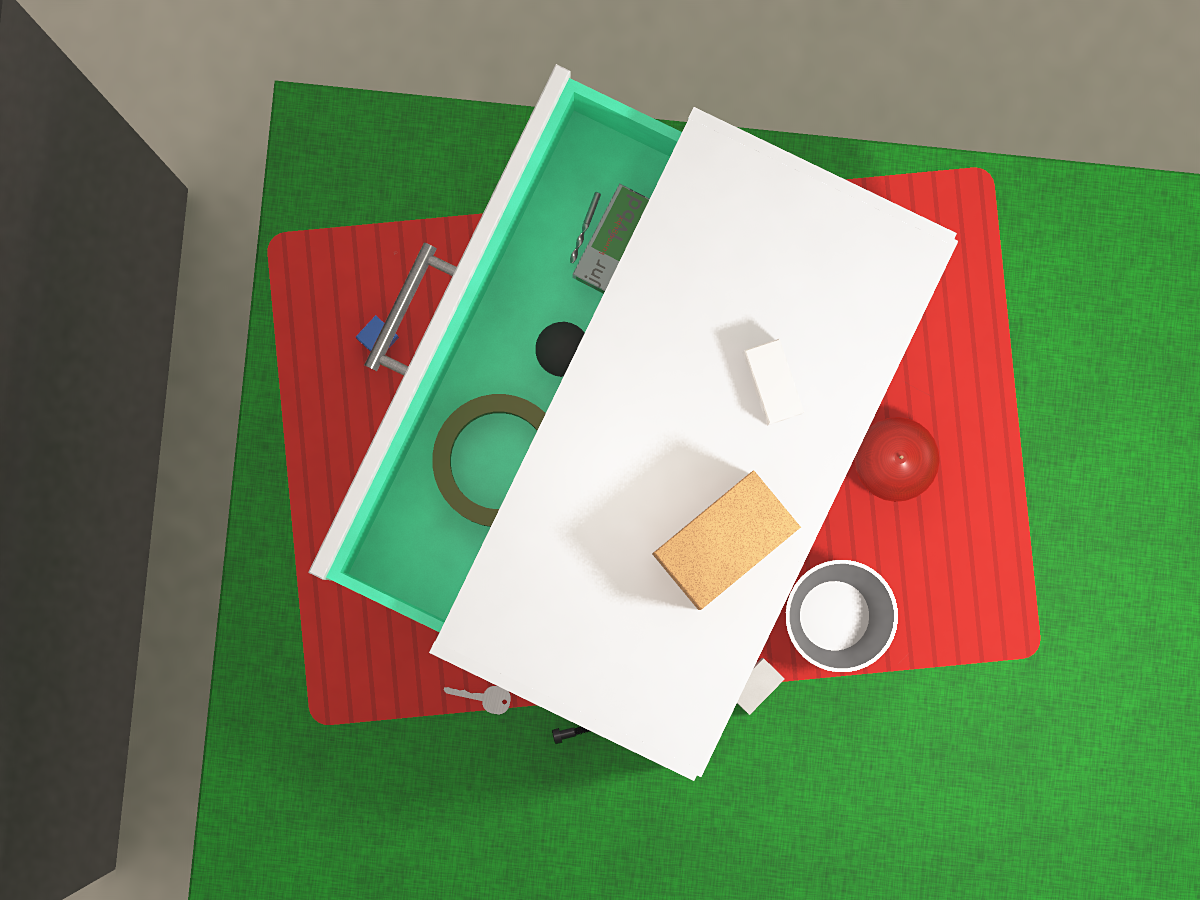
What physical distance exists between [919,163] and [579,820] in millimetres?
612

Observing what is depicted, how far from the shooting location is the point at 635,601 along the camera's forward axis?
2.481 meters

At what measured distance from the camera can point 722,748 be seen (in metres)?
2.749

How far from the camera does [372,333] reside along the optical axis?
273.8cm

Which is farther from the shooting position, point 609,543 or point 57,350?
point 57,350

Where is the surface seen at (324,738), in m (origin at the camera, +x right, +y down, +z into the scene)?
(-0.226, 0.237, 2.747)

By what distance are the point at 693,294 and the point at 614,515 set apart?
175mm

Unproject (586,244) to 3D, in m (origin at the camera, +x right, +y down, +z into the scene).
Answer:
(-0.011, -0.161, 2.623)

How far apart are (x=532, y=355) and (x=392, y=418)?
16.6 centimetres

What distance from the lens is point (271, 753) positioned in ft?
9.009

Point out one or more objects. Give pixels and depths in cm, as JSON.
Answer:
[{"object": "block", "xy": [759, 686], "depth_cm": 272.6}, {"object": "cup", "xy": [841, 616], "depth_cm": 275.1}]

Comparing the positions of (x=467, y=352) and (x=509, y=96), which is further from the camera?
(x=509, y=96)

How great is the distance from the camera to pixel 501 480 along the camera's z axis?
261.3 cm

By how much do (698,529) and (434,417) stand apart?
290mm

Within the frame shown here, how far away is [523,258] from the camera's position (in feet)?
8.601

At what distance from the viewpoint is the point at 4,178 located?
259.0 centimetres

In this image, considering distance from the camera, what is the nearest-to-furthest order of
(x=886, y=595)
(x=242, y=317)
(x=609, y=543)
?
(x=609, y=543)
(x=886, y=595)
(x=242, y=317)

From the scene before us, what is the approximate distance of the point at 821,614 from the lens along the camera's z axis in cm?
275.1
